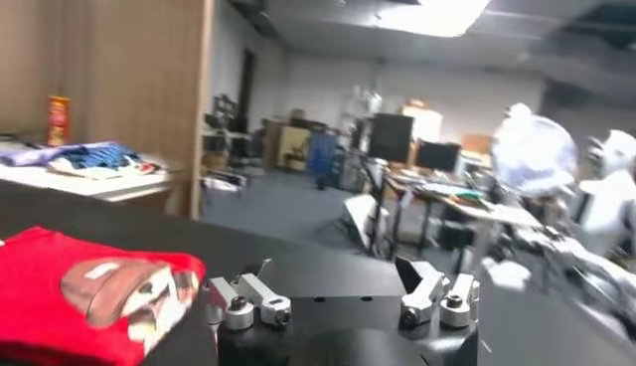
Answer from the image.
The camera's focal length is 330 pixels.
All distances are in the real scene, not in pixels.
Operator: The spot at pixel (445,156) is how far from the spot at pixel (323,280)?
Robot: 1829mm
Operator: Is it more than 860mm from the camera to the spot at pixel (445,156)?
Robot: yes
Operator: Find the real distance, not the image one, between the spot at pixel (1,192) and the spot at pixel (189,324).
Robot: 429mm
